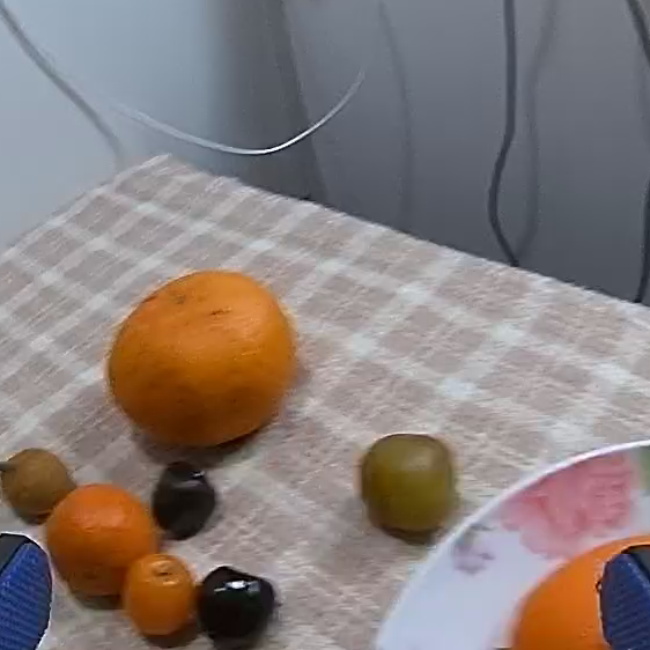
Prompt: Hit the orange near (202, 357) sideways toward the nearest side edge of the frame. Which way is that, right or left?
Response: left

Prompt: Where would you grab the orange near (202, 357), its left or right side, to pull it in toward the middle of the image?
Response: right

